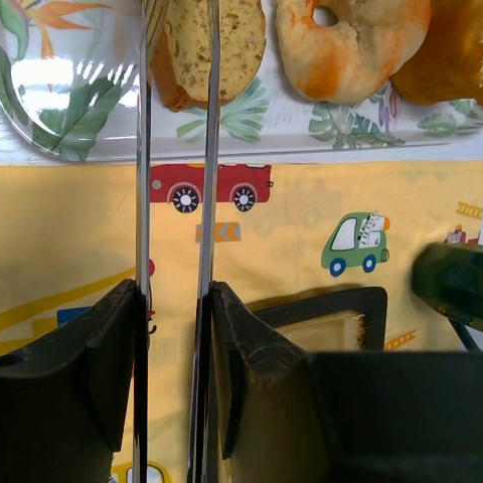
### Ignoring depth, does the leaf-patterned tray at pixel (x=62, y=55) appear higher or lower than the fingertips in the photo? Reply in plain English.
The leaf-patterned tray at pixel (x=62, y=55) is higher in the photo.

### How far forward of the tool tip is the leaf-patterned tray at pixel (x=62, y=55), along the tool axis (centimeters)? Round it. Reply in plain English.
To be level with the leaf-patterned tray at pixel (x=62, y=55), the gripper must still advance 14 cm.

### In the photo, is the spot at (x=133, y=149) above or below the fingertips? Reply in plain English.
In the photo, the spot at (x=133, y=149) is above the fingertips.

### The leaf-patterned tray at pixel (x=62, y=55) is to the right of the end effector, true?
No

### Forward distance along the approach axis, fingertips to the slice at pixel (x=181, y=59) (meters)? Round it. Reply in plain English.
The forward distance from the fingertips along the gripper's axis to the slice at pixel (x=181, y=59) is 0.14 m.

